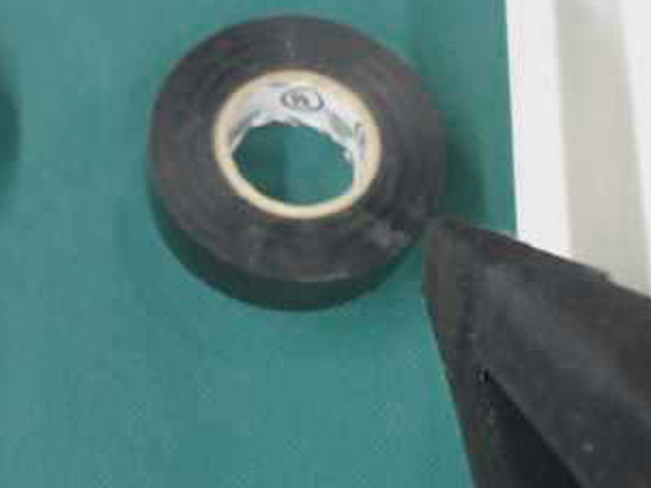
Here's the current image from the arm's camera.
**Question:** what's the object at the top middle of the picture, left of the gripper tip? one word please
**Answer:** tape

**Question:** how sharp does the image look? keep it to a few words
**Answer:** a bit soft and blurry

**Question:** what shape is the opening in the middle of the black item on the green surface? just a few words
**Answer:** round, slightly oval

**Question:** How far back from the lens is the spot at (84, 366)? Answer in centimetres.
**Answer:** ~29.7 cm

**Question:** The spot at (613, 394) and the black roll at (295, 160): distance? Answer in centimetres.
**Answer:** ~22.8 cm

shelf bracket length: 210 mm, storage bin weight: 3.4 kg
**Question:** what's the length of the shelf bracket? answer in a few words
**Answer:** 210 mm

**Question:** Find the real distance, not the image one, between the spot at (110, 295) and the spot at (521, 41). Answer in centimetres.
**Answer:** ~10.4 cm

**Question:** Estimate the camera's range to the black roll at (295, 160). Answer in centimetres.
**Answer:** ~32.4 cm

